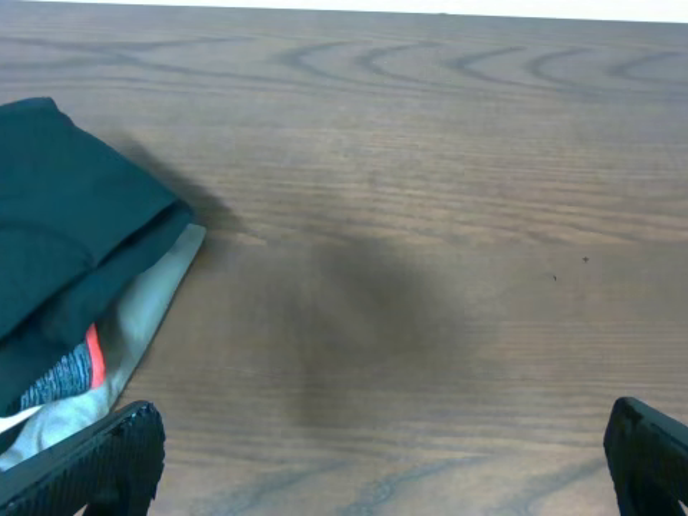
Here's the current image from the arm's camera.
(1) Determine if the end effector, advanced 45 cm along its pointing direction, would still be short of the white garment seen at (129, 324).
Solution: No.
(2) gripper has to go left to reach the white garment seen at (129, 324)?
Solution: Yes.
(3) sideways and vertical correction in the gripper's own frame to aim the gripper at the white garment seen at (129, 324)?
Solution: Left 18.1 cm, then down 12.1 cm.
